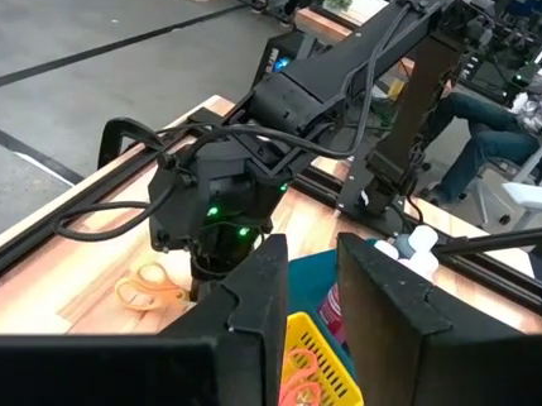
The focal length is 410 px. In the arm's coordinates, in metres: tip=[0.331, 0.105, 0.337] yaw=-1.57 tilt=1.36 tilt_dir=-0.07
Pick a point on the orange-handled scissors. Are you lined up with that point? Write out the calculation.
Orange-handled scissors: at (145, 294)
Going straight down, the gripper lands: below the picture
Gap right in the picture ≈ -0.065 m
Gap up in the picture ≈ 0.248 m
Picture right, in the arm's axes = (cos(yaw), sin(yaw)) = (cos(-1.57), sin(-1.57)) = (0.001, -1.000)
Picture up, in the arm's axes = (-sin(yaw), cos(yaw)) = (1.000, 0.001)
Move = gap right × picture right + gap up × picture up = -0.065 × (0.001, -1.000) + 0.248 × (1.000, 0.001) = (0.248, 0.065) m
Target = tip + move = (0.331, 0.105) + (0.248, 0.065) = (0.579, 0.170) m
Length of the move = √(0.248² + 0.065²) = 0.256 m
Lined up (within 0.02 m)? 0.256 ≥ 0.02, so no
